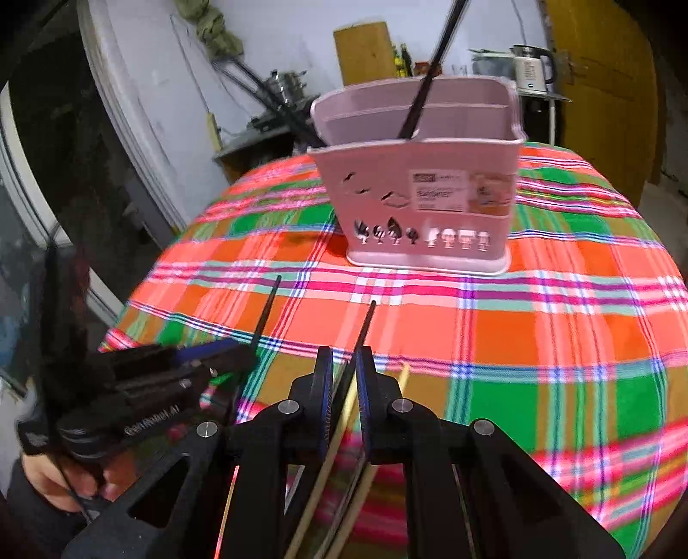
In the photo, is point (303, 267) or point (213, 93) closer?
point (303, 267)

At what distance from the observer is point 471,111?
0.137 metres

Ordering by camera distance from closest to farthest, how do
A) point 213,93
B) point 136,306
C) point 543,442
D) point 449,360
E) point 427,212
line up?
point 543,442 < point 449,360 < point 427,212 < point 136,306 < point 213,93

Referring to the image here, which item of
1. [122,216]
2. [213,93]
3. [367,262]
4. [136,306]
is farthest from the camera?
[122,216]

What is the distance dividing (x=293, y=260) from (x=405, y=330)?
0.136 metres

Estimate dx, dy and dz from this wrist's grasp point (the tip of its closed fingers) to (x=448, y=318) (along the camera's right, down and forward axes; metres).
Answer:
(0.072, -0.016, 0.042)

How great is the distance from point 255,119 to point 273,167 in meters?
0.838

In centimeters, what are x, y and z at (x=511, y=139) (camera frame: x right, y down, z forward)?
(11.3, -9.9, 12.8)

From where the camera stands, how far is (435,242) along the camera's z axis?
19.2 cm

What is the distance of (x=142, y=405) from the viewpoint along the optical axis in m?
0.087

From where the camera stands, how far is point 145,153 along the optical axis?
2.880ft

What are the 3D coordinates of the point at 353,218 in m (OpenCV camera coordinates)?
(0.009, -0.055, 0.204)

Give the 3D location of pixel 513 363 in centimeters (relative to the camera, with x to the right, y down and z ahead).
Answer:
(10.6, 4.7, 13.4)

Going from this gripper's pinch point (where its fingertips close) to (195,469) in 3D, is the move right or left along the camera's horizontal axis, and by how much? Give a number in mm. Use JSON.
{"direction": "left", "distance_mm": 40}

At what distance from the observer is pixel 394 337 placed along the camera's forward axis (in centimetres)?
17.5

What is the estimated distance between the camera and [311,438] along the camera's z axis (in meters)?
0.069

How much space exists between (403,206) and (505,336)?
0.114 metres

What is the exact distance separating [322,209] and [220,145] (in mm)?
1317

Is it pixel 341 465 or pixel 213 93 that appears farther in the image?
pixel 213 93

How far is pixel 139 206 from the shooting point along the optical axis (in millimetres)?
1514

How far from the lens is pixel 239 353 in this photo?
17.2 cm

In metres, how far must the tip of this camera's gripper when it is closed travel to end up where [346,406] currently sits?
0.040

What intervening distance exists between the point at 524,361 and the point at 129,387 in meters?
0.229

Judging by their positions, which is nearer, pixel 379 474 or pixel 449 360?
pixel 379 474

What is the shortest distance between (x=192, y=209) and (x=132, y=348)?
128.3 cm

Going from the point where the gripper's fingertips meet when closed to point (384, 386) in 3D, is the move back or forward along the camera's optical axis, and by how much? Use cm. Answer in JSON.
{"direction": "back", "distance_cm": 4.1}

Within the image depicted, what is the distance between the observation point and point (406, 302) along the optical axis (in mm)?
192
